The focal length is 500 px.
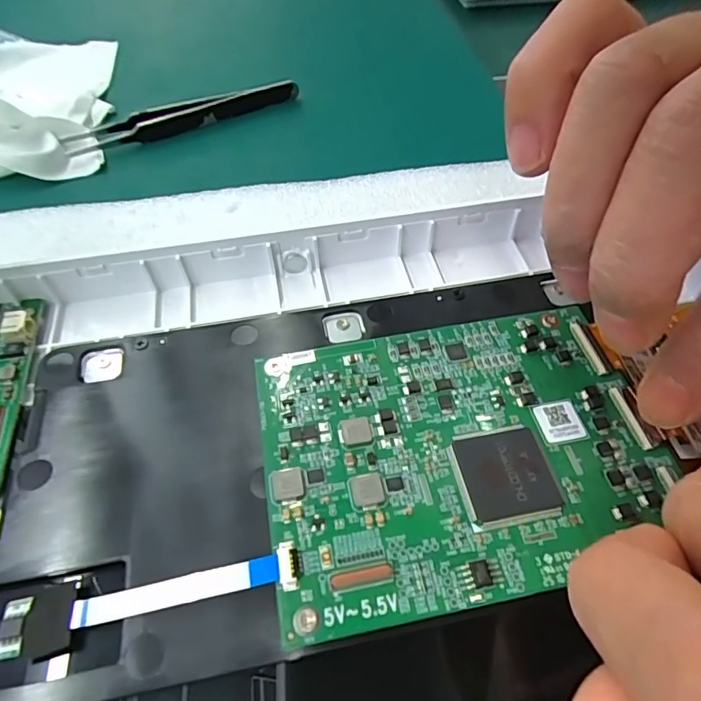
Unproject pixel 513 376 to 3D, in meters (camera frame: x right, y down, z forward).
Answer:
(0.043, 0.007, 0.130)

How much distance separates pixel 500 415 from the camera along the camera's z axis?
0.407ft

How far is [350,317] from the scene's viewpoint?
0.15 m

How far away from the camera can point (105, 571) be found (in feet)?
0.35

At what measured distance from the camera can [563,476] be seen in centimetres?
11.5

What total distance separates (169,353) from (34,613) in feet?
0.22

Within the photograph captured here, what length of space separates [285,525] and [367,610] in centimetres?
2.4

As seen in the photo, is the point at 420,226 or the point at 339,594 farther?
the point at 420,226

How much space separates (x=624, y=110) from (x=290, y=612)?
0.12 metres

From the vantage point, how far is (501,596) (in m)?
0.10

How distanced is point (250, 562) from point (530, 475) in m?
0.07

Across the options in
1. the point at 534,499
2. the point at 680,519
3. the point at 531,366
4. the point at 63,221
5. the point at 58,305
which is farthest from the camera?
the point at 63,221

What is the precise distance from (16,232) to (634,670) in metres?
0.22

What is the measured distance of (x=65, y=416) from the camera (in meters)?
0.13

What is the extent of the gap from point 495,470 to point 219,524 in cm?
6.4

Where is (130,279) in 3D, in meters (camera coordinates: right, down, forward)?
(-0.070, -0.023, 0.159)

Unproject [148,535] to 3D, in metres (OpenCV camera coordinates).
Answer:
(-0.046, 0.042, 0.113)

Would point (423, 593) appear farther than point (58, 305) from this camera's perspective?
No

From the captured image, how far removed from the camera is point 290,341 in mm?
145

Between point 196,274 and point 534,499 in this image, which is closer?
point 534,499

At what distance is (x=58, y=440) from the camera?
12.9 cm

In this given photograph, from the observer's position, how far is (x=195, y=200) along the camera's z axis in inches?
7.79

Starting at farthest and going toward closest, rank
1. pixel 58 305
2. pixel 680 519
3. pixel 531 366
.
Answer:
pixel 58 305, pixel 531 366, pixel 680 519
